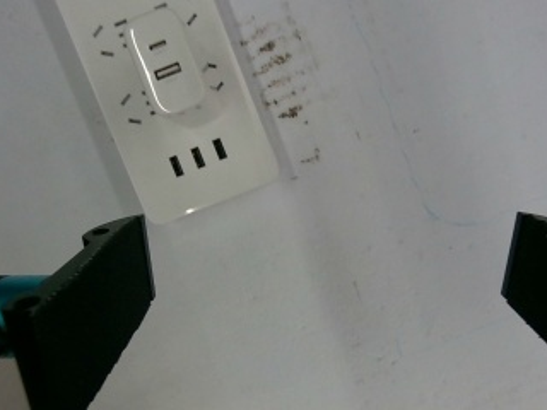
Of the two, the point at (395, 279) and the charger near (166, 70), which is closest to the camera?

Pretty sure it's the charger near (166, 70).

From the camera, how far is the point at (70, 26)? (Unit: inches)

Close to 8.7 inches.

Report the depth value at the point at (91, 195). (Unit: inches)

Maybe 10.1 inches.

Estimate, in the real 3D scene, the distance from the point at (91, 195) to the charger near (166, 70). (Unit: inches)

The distance is about 4.1 inches.

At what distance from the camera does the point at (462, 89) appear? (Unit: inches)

It's 9.6 inches away.

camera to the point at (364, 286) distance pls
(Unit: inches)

The camera is 10.0 inches from the point at (364, 286).

